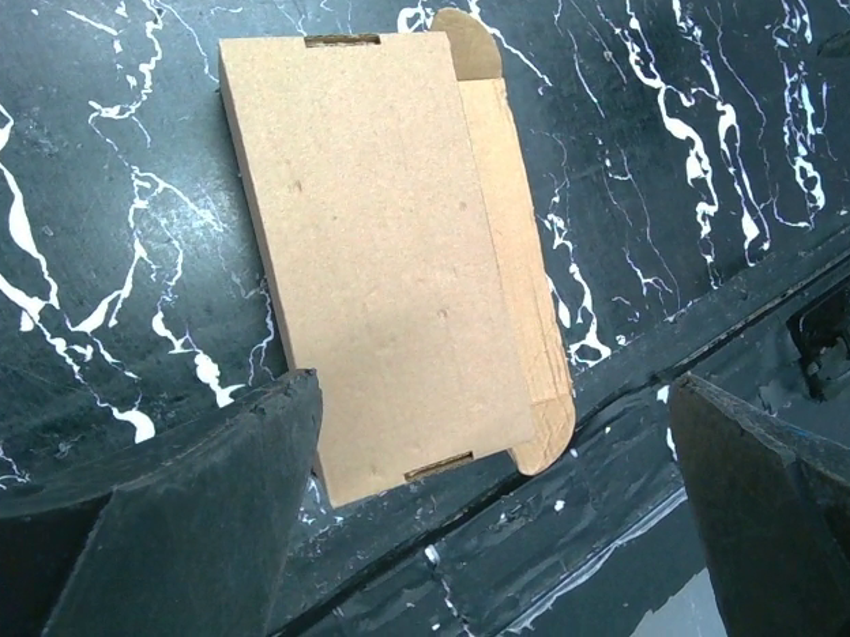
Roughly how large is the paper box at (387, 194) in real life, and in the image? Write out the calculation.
Real size ~ 17.8 cm
Opposite edges: (352, 35), (449, 467)
Size in pixels = sqrt((449 - 352)**2 + (467 - 35)**2) = 443 px
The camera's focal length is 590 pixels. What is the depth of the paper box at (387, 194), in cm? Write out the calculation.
Distance = focal length * real size / size in pixels = 590 * 17.8 / 443 = 23.7 cm
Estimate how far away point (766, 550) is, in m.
0.097
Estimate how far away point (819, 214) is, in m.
0.441
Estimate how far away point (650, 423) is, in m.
0.366
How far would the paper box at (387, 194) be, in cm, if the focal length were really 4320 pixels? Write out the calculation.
Distance = focal length * real size / size in pixels = 4320 * 17.8 / 443 = 173.6 cm
